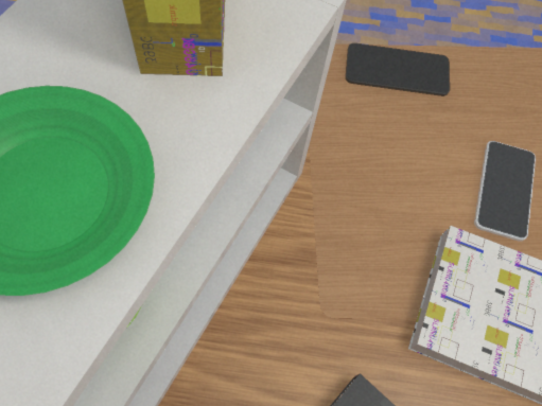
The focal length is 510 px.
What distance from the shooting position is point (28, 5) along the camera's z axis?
39.8cm

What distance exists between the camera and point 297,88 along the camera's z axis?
52.7 cm

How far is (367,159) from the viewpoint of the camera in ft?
2.336

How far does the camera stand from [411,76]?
771mm

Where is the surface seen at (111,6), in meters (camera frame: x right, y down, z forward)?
(-0.126, -0.155, 0.403)

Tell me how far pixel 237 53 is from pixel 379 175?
36.5cm

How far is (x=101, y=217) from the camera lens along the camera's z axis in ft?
1.046

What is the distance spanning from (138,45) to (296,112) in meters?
0.229

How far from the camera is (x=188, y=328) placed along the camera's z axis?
57.7 cm

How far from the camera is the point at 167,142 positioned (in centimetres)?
35.3

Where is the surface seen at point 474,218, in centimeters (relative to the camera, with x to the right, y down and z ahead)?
(27.0, 2.1, 68.1)

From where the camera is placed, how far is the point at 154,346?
42.9cm

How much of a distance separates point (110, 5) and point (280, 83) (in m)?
0.151

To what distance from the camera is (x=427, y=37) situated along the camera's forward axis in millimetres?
1635

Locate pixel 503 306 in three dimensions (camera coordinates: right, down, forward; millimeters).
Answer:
(272, 122, 598)
